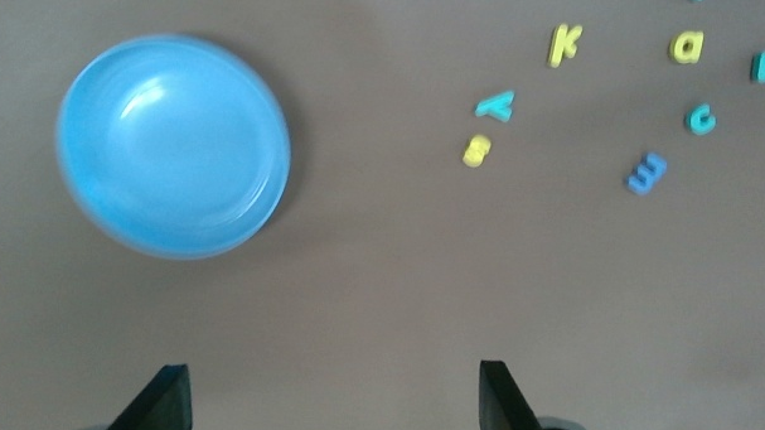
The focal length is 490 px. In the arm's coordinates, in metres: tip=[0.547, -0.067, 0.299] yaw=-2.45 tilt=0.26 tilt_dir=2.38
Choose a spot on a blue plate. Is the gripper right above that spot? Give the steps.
Blue plate: pixel (172, 134)
Spot straight below the gripper: (345, 141)
Error right in the image ≈ -0.157 m
Error up in the image ≈ 0.012 m
Image right, in the arm's axes = (cos(yaw), sin(yaw)) = (cos(-2.45), sin(-2.45)) = (-0.770, -0.638)
Image up, in the arm's axes = (-sin(yaw), cos(yaw)) = (0.638, -0.770)
Move = error right · image right + error up · image up = -0.157 · (-0.770, -0.638) + 0.012 · (0.638, -0.770) = (0.129, 0.091) m
Goal = tip + move = (0.547, -0.067) + (0.129, 0.091) = (0.676, 0.024) m
Distance to move = √(0.129² + 0.091²) = 0.158 m
Lined up (within 0.02 m)? 0.158 ≥ 0.02, so no
